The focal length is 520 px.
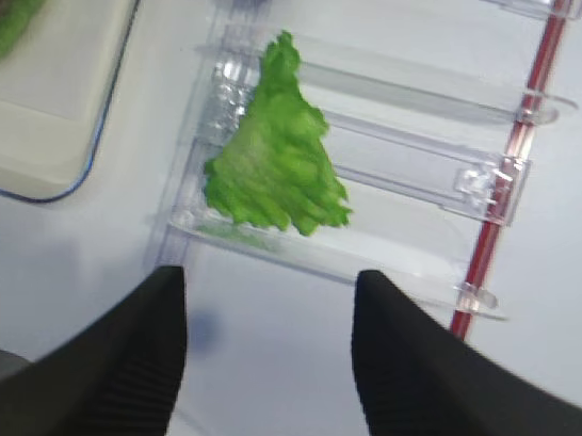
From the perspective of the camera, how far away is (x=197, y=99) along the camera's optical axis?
0.981ft

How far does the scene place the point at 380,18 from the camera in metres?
0.29

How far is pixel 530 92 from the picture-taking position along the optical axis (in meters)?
0.29

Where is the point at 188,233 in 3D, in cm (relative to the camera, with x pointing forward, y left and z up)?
(30.4, 6.0, -0.9)

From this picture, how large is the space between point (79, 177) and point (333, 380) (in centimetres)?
18.9

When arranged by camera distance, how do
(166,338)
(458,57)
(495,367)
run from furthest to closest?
(458,57) > (166,338) > (495,367)

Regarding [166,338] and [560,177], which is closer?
[166,338]

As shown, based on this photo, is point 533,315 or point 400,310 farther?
point 533,315

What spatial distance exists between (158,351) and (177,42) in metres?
0.24

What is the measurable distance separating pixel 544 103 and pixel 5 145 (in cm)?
31.0

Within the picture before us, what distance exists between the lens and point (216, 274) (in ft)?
1.00

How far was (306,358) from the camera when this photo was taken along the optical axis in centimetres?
30.7

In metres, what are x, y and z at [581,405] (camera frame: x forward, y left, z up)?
(0.306, -0.163, -0.105)

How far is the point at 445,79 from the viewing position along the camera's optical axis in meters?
0.30

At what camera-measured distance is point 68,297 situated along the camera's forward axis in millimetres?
308

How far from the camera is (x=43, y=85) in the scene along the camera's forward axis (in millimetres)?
298

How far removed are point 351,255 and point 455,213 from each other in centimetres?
6.4
